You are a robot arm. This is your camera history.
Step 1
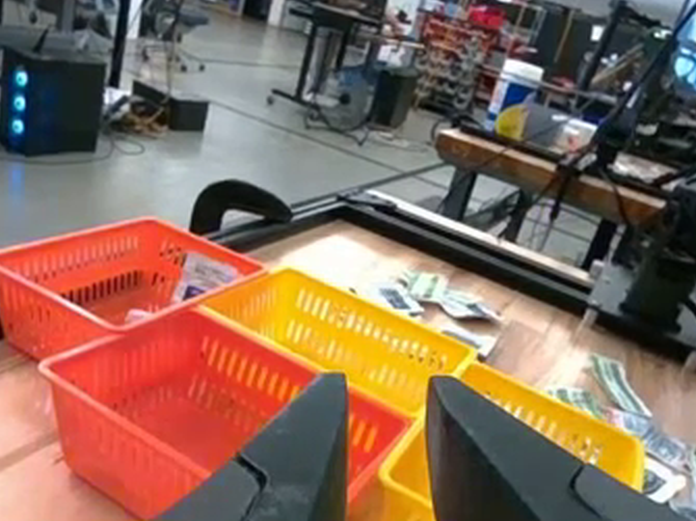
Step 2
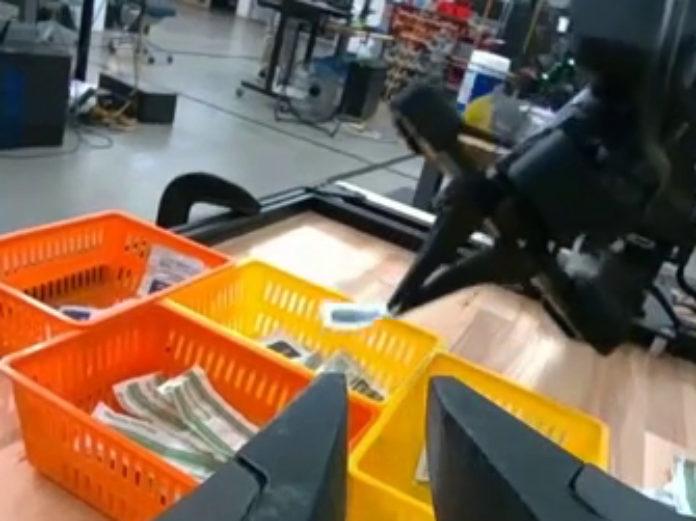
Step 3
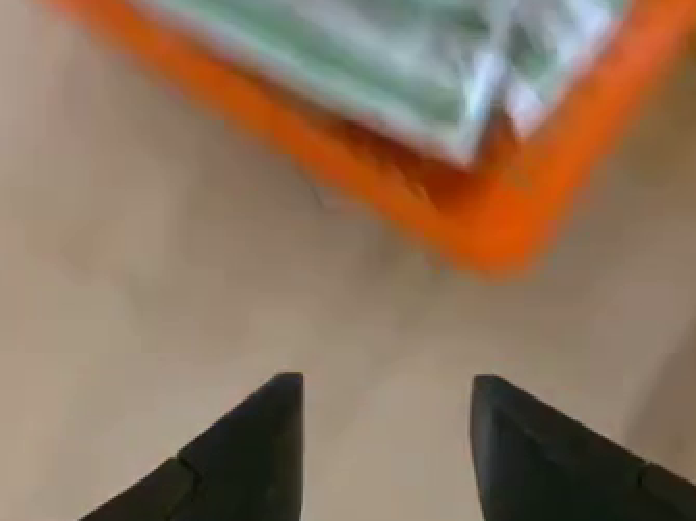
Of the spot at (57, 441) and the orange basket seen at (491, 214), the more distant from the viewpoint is the spot at (57, 441).
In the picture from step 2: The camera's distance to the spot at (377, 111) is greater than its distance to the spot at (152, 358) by 369cm.
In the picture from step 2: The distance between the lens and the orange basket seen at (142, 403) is 36cm.
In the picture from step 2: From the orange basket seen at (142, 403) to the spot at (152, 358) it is 4cm.
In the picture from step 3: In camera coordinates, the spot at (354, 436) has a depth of 19cm.
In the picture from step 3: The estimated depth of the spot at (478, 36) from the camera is 13cm.
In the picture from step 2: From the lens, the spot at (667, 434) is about 50cm away.
